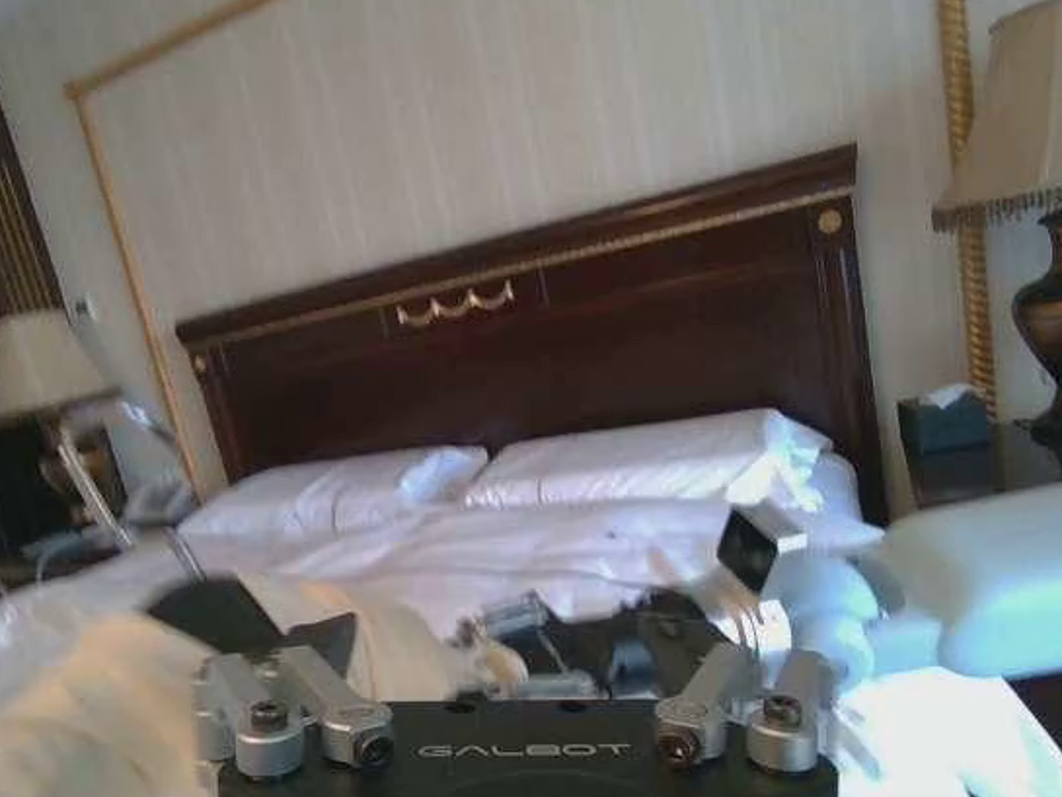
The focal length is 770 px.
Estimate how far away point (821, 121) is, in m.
1.63
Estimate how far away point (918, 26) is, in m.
1.52
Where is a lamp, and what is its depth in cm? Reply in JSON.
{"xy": [1016, 166], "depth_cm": 125.9}
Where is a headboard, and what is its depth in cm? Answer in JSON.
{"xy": [700, 301], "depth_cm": 179.4}
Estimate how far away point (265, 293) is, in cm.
235.8
